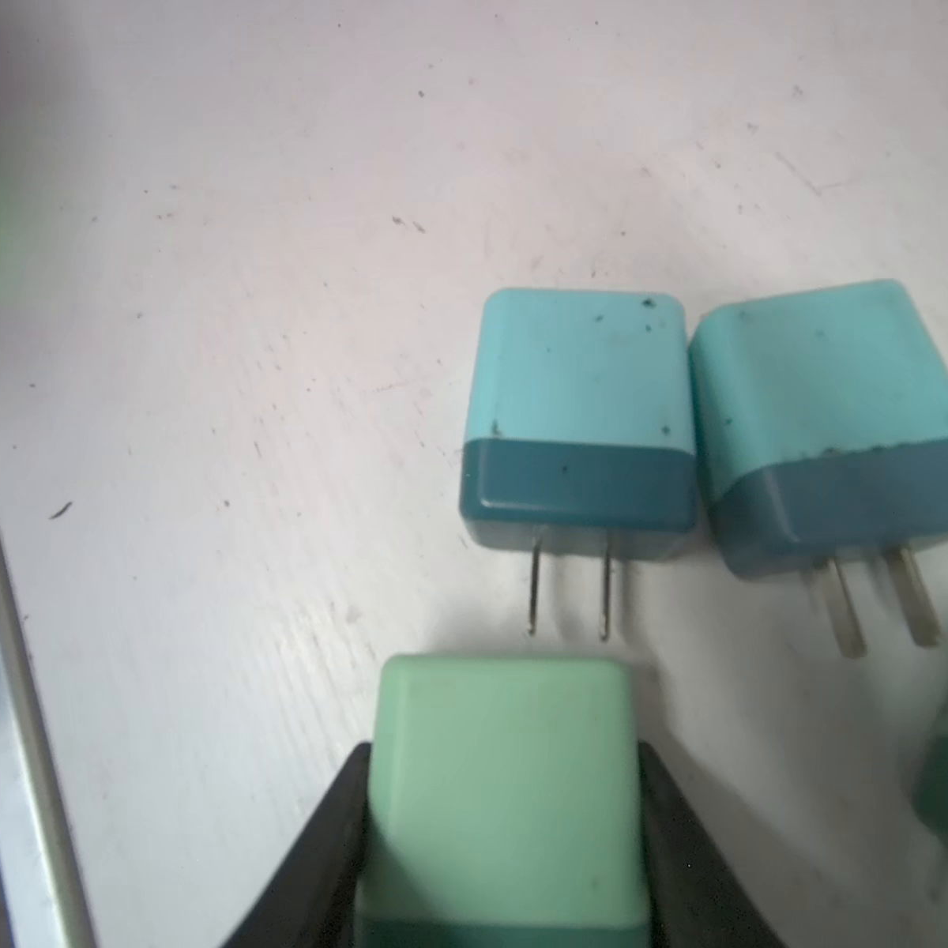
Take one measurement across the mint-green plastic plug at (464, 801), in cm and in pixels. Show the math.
Actual size ≈ 3.9 cm
Edge pixels: (369, 801), (641, 801)
Apparent size = 641 − 369 = 272 px
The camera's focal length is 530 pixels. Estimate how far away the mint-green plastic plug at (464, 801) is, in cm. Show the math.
Depth = focal length × actual size / apparent size = 530 × 3.9 / 272 = 7.6 cm
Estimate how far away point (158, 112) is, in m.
0.157
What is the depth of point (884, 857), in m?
0.091
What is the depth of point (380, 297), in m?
0.132
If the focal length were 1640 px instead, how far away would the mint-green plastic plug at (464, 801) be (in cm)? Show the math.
Depth = focal length × actual size / apparent size = 1640 × 3.9 / 272 = 23.5 cm
